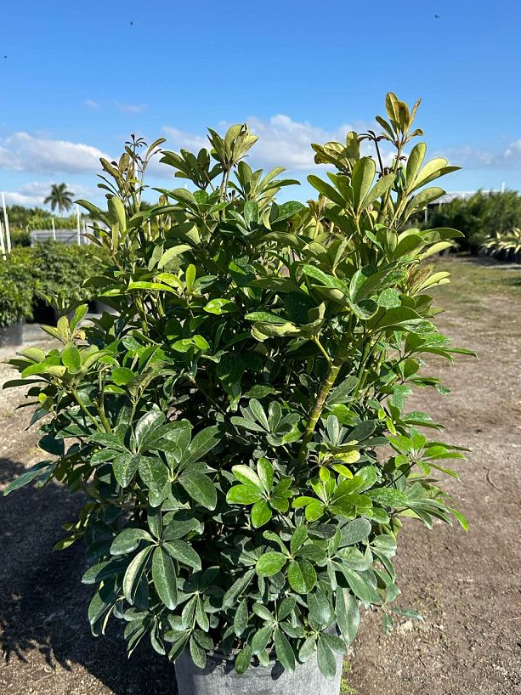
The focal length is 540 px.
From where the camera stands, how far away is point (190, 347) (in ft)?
4.22

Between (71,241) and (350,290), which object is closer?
(350,290)

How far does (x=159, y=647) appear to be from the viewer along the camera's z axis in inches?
58.4

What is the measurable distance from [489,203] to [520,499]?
2270 centimetres

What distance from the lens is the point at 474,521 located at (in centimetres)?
322

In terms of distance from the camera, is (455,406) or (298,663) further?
(455,406)

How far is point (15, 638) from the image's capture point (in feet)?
7.66

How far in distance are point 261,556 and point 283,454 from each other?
0.31 m

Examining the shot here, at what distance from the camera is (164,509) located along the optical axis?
1232 millimetres

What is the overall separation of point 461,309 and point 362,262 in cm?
1011

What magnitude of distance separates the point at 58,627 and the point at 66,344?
1771 mm

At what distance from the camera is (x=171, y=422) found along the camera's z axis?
126 cm

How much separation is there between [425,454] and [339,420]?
1.26 feet

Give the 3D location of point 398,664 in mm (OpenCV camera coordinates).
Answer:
(575, 1327, 2183)

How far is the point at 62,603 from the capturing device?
2533 mm

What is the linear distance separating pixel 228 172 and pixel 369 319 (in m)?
0.67

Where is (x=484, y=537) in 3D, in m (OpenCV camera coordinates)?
(1.30, 1.10, 3.06)

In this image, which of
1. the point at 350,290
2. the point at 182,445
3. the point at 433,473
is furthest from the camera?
the point at 433,473

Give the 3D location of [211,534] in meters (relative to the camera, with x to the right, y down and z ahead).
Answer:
(-0.15, 0.57, 1.62)

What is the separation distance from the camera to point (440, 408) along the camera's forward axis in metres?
5.15

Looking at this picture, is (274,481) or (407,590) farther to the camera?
(407,590)

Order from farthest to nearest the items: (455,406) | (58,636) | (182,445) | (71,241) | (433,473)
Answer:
(71,241)
(455,406)
(433,473)
(58,636)
(182,445)

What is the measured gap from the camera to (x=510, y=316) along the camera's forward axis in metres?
9.63
